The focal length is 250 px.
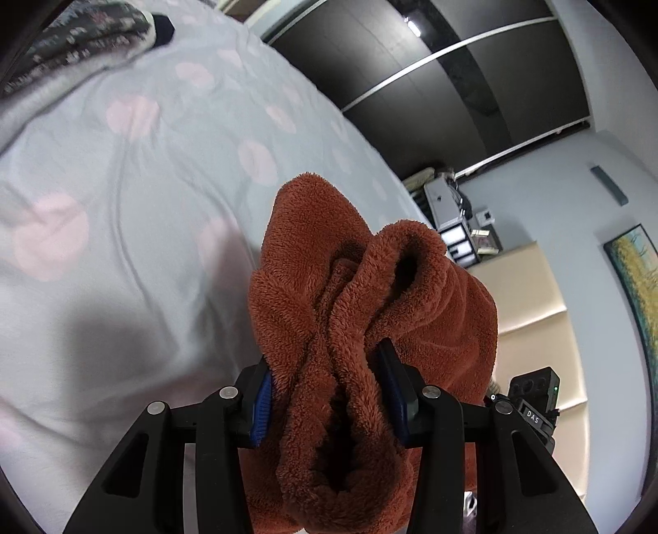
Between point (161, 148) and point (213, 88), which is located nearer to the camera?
point (161, 148)

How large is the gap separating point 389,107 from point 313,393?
5.849 feet

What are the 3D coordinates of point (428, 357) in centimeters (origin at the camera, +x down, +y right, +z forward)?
(4.6, 5.7, 13.0)

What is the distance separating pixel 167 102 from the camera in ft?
0.63

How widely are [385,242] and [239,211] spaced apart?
0.588 feet

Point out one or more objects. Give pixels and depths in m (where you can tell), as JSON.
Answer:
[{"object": "dark floral cloth", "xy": [74, 45]}, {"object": "rust-brown fleece garment", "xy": [350, 296], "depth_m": 0.106}]

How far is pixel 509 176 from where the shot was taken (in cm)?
148.3

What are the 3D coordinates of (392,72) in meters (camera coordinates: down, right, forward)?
(-1.292, 0.403, 1.165)

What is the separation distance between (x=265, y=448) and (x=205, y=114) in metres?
0.33

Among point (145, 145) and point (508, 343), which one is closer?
point (145, 145)

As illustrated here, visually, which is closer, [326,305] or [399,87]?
[326,305]

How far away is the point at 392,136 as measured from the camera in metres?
1.54

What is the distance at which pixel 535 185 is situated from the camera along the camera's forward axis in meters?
1.29

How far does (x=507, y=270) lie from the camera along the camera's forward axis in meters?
1.15

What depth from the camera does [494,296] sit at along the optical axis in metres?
1.14

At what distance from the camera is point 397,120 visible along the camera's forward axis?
4.720ft

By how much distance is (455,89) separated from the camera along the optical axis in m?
1.17

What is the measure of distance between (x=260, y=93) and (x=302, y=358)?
44.9cm
